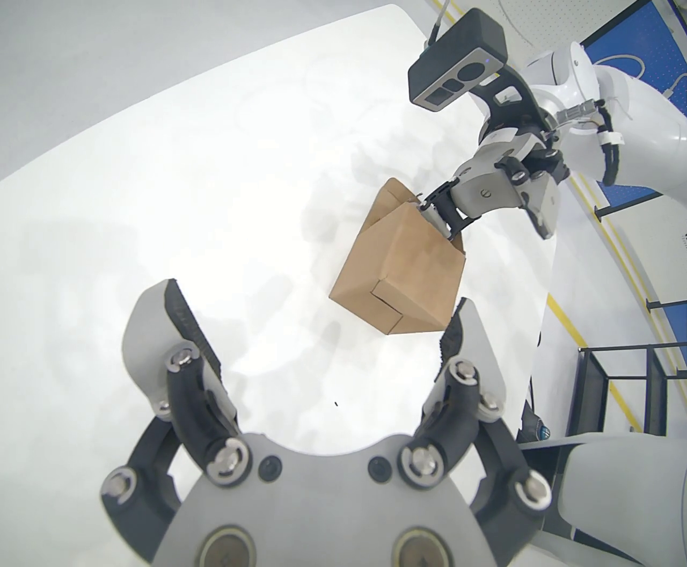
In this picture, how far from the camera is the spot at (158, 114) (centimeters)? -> I'd say 21.1 cm.
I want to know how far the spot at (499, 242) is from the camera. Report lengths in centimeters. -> 43.6 cm from the camera.
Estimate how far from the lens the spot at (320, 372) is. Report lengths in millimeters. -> That's 234 mm.
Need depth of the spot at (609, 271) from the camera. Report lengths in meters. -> It's 2.231 m away.
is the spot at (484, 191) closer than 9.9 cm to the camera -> no
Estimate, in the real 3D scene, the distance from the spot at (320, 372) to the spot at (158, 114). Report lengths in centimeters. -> I'd say 26.6 cm.
